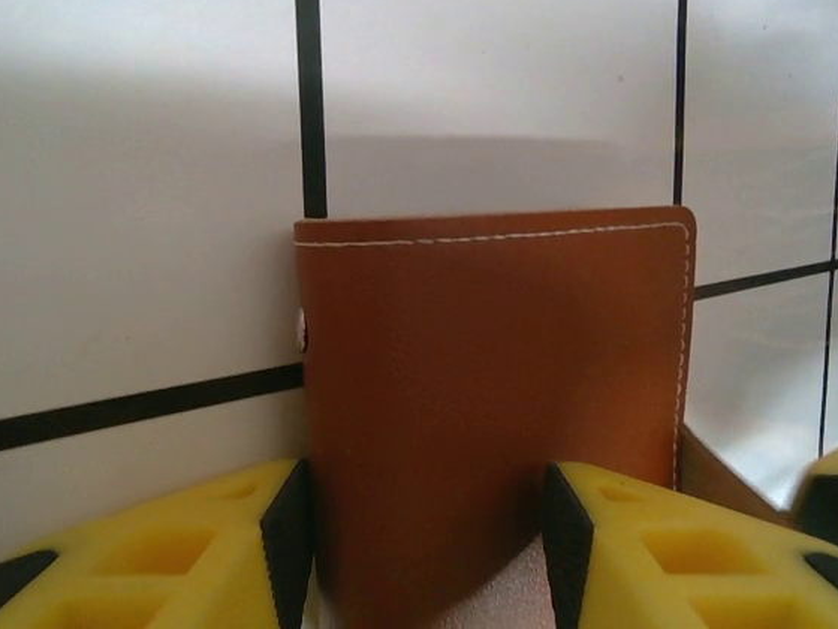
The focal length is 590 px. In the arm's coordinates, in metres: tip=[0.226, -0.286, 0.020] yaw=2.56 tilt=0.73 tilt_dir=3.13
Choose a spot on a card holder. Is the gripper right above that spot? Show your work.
Card holder: pixel (497, 360)
Going straight down, the gripper lands at: (428, 488)
Gap right in the image ≈ 0.007 m
Gap up in the image ≈ 0.021 m
Image right, in the arm's axes = (cos(yaw), sin(yaw)) = (cos(2.56), sin(2.56)) = (-0.836, 0.549)
Image up, in the arm's axes = (-sin(yaw), cos(yaw)) = (-0.549, -0.836)
Move = gap right · image right + gap up · image up = 0.007 · (-0.836, 0.549) + 0.021 · (-0.549, -0.836) = (-0.017, -0.014) m
Goal = tip + move = (0.226, -0.286) + (-0.017, -0.014) = (0.209, -0.300) m
Length of the move = √((-0.017)² + (-0.014)²) = 0.022 m
Lined up (within 0.02 m)? 0.022 ≥ 0.02, so no
